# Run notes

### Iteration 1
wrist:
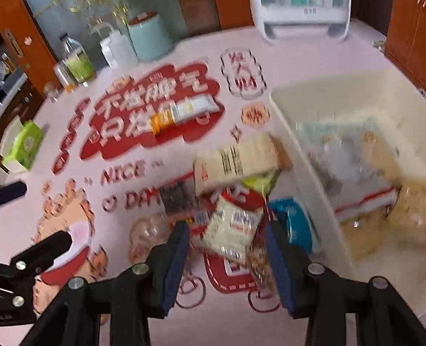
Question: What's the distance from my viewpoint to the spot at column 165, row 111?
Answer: 43.0cm

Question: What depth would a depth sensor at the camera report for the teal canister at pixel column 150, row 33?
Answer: 50.3cm

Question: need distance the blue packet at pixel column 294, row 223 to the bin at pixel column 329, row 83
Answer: 20.6cm

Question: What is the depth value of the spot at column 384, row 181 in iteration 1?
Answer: 19.6cm


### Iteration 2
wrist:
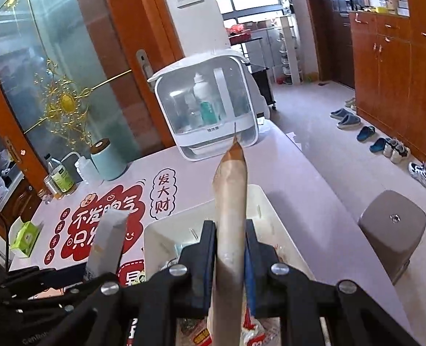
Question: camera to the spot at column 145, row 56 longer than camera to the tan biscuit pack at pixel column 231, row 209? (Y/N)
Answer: Y

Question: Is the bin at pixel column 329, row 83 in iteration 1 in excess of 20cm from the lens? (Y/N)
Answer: Y

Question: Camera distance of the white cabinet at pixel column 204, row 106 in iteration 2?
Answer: 62.3cm

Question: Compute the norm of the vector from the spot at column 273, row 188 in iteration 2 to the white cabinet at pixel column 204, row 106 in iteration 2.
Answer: 30.3cm

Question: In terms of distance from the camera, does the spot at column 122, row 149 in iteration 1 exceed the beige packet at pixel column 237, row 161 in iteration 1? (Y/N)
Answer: Y

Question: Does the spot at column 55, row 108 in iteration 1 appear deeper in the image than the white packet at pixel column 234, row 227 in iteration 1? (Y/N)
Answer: Y

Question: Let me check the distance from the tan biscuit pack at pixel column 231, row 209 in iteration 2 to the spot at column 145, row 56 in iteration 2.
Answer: 72.4cm

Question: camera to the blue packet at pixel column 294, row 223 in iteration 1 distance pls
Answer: 23.9cm

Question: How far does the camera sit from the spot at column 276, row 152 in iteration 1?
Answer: 27.8cm

